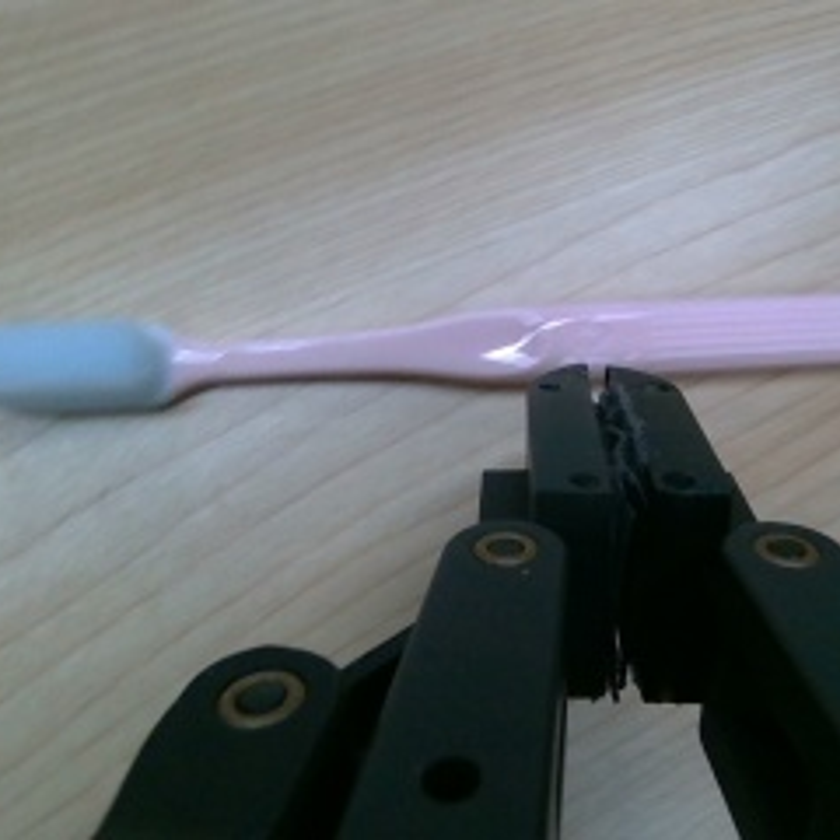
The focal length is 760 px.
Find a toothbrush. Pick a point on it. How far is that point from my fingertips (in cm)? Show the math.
Where the fingertips would meet: pixel (589, 434), depth ≈ 11.2 cm
Toothbrush: pixel (54, 365), depth ≈ 11.2 cm
Ahead = object depth − fingertip depth = 11.2 − 11.2 = 0.0 cm
Right of the fingertips ≈ -7.9 cm
Down from the fingertips ≈ -1.0 cm
Distance = √(ahead² + right² + down²) = √(0.0² + (-7.9)² + (-1.0)²) = 8.0 cm
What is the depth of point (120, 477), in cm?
11.6
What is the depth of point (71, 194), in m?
0.121
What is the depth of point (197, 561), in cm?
11.6
